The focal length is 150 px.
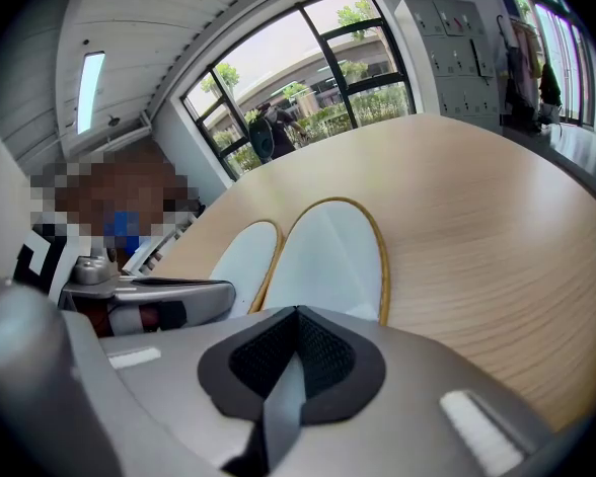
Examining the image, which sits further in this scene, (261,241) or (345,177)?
(345,177)

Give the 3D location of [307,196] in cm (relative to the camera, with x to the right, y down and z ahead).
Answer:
(1.6, -6.9, 24.7)

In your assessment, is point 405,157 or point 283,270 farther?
point 405,157

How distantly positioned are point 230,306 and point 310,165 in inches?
14.34

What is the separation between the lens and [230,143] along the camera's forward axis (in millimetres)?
2320

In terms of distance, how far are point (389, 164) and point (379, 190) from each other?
0.077 meters

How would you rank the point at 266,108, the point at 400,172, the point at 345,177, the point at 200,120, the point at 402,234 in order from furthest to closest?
the point at 200,120 → the point at 266,108 → the point at 345,177 → the point at 400,172 → the point at 402,234

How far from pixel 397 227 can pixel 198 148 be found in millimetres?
3246

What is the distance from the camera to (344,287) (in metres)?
0.116

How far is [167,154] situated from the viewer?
7.838 ft

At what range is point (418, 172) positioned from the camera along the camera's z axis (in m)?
0.157

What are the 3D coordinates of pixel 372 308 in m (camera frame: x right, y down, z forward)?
(0.054, 0.052, 0.101)

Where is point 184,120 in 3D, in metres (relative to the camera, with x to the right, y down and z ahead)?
(-1.986, -2.045, 1.880)

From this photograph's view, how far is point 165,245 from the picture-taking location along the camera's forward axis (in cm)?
244.0

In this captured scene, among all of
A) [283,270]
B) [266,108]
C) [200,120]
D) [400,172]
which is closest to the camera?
[283,270]

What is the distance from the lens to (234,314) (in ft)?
0.412

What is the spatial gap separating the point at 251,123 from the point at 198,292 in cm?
188.8

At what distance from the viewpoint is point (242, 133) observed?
2.153 metres

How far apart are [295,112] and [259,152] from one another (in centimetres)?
94.0

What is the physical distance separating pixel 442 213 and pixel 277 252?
16.8 centimetres

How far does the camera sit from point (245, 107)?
1855 millimetres

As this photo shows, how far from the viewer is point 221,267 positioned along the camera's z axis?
7.52 inches

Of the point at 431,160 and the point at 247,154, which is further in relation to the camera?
the point at 247,154
